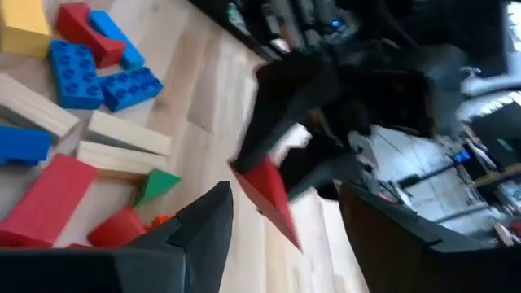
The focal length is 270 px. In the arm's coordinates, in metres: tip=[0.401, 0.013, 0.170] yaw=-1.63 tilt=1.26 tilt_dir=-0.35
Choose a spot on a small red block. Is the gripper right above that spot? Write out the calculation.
Small red block: pixel (122, 228)
Spot straight below the gripper: below the picture
Offset right in the picture ≈ -0.025 m
Offset up in the picture ≈ 0.038 m
Picture right, in the arm's axes = (cos(yaw), sin(yaw)) = (cos(-1.63), sin(-1.63)) = (-0.059, -0.998)
Picture up, in the arm's axes = (-sin(yaw), cos(yaw)) = (0.998, -0.059)
Move = offset right × picture right + offset up × picture up = -0.025 × (-0.059, -0.998) + 0.038 × (0.998, -0.059) = (0.039, 0.023) m
New position = tip + move = (0.401, 0.013) + (0.039, 0.023) = (0.440, 0.036) m
Length of the move = √(0.039² + 0.023²) = 0.045 m
Lined up (within 0.02 m)? 0.045 ≥ 0.02, so no
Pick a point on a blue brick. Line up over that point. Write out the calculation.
Blue brick: pixel (80, 94)
Spot straight below the gripper: below the picture
Offset right in the picture ≈ -0.104 m
Offset up in the picture ≈ 0.136 m
Picture right, in the arm's axes = (cos(yaw), sin(yaw)) = (cos(-1.63), sin(-1.63)) = (-0.059, -0.998)
Picture up, in the arm's axes = (-sin(yaw), cos(yaw)) = (0.998, -0.059)
Move = offset right × picture right + offset up × picture up = -0.104 × (-0.059, -0.998) + 0.136 × (0.998, -0.059) = (0.142, 0.096) m
New position = tip + move = (0.401, 0.013) + (0.142, 0.096) = (0.543, 0.109) m
Length of the move = √(0.142² + 0.096²) = 0.171 m
Lined up already (within 0.02 m)? 0.171 ≥ 0.02, so no
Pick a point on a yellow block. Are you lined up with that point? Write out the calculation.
Yellow block: pixel (26, 32)
Spot straight below the gripper: below the picture
Offset right in the picture ≈ -0.161 m
Offset up in the picture ≈ 0.162 m
Picture right, in the arm's axes = (cos(yaw), sin(yaw)) = (cos(-1.63), sin(-1.63)) = (-0.059, -0.998)
Picture up, in the arm's axes = (-sin(yaw), cos(yaw)) = (0.998, -0.059)
Move = offset right × picture right + offset up × picture up = -0.161 × (-0.059, -0.998) + 0.162 × (0.998, -0.059) = (0.171, 0.151) m
New position = tip + move = (0.401, 0.013) + (0.171, 0.151) = (0.572, 0.164) m
Length of the move = √(0.171² + 0.151²) = 0.228 m
Lined up (within 0.02 m)? 0.228 ≥ 0.02, so no
